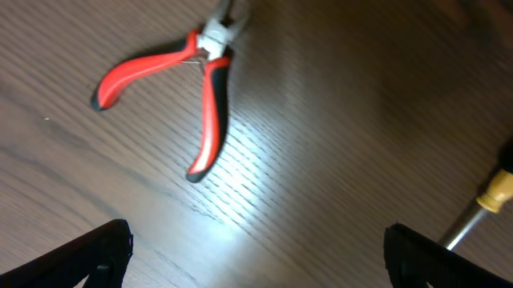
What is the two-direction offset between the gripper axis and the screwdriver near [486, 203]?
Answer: The in-plane displacement from the gripper axis to the screwdriver near [486, 203] amounts to 5.1 in to the right and 0.9 in down.
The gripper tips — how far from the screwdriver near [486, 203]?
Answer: The gap between the jaw tips and the screwdriver near [486, 203] is about 5.5 in.
